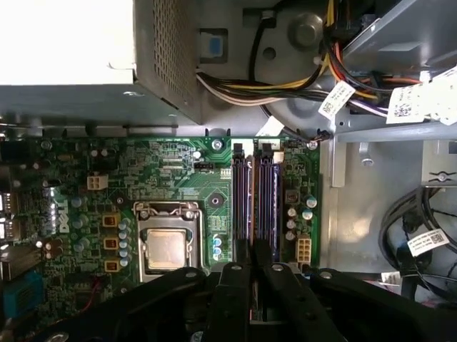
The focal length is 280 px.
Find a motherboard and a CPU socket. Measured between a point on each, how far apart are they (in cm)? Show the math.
Motherboard: pixel (105, 214), depth ≈ 21.9 cm
CPU socket: pixel (170, 226), depth ≈ 21.8 cm
Difference in the image plane ≈ 5.2 cm
Depth difference = 21.9 - 21.8 = 0.1 cm
Straight-line distance = √(difference in the image plane² + depth difference²) = √(5.2² + 0.1²) = 5.2 cm
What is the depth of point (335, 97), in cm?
18.6
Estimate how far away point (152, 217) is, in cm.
21.8
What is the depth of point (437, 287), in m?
0.221
